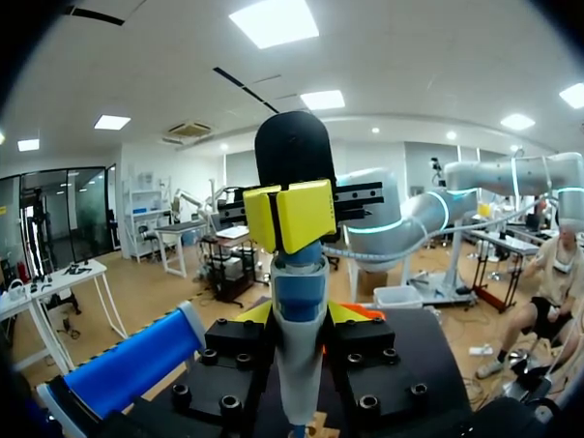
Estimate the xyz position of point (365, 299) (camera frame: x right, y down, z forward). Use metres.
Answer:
(0.819, 0.891, 2.058)

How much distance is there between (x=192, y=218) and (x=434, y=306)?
12.743 ft

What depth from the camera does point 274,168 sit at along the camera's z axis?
0.17 m

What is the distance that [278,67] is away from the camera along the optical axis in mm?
1861

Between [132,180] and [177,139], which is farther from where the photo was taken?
[177,139]

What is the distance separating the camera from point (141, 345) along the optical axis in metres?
0.17

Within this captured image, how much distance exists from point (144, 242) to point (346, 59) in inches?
185.05

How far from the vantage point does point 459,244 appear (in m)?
1.76

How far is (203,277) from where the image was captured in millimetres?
2786

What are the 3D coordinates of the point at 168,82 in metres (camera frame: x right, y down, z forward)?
(-1.498, -1.654, 1.735)

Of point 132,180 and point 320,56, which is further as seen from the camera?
point 132,180

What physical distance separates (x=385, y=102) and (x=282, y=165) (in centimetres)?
339.3

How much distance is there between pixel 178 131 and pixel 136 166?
53.27 inches

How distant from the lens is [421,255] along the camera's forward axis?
3.30 meters

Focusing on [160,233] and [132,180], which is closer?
[160,233]

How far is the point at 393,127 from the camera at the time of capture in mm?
3585

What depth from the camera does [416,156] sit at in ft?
14.54

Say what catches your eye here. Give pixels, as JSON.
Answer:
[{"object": "pipette", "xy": [300, 317]}]
